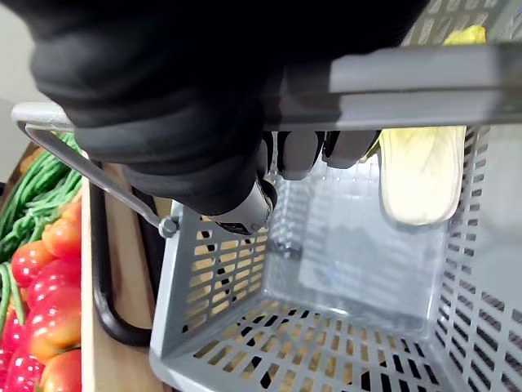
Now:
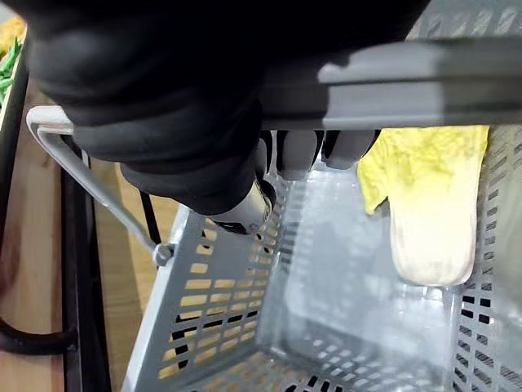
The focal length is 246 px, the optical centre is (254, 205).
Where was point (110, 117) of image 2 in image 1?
on the gripper
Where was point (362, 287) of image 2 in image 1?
[380, 261]
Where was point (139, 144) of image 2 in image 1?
on the gripper
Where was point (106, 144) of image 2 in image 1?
on the gripper
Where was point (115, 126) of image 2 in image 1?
on the gripper
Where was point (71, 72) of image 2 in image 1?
on the gripper
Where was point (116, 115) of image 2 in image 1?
on the gripper
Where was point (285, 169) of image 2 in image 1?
on the gripper
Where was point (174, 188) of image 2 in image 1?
on the gripper
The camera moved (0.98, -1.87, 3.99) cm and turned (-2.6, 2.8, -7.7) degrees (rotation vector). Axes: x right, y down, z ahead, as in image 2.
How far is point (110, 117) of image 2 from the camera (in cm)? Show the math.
In image 1: it moves with the camera, so can't triangulate
Estimated depth ≈ 4.8 cm
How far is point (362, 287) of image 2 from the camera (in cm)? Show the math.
In image 1: (380, 261)
Lens distortion: small
Corrected for the turn = (380, 261) rotated by (2.6, -2.8, 7.7) degrees = (356, 263)
Shift in y = 263 - 287 = -24 px
Pixels from centre = 263 - 205 = 58 px
Depth = (focal length × move down - pixels from centre × move ahead) / shift = (246 × (-1.87) - 58 × 3.99) / (-24) = (-460.02 - 231.42) / (-24) = -691.44 / (-24) = 28.8 cm
